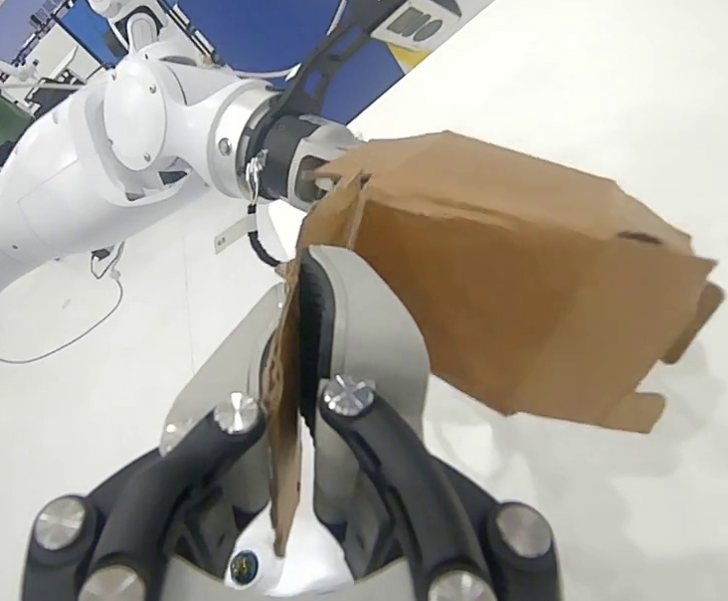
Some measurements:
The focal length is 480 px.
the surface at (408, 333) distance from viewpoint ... 97 mm.
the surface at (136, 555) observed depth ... 61 mm.
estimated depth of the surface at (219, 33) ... 1217 mm.
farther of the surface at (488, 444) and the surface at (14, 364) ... The surface at (14, 364).
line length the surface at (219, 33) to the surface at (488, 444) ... 1290 mm.
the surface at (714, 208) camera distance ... 361 mm.
